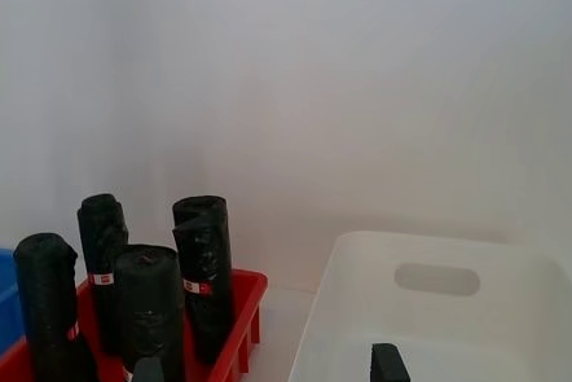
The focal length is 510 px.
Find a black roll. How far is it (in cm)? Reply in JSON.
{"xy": [146, 271], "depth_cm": 33.7}
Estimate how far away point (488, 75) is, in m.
0.472
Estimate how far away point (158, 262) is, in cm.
34.7
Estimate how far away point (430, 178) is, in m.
0.524
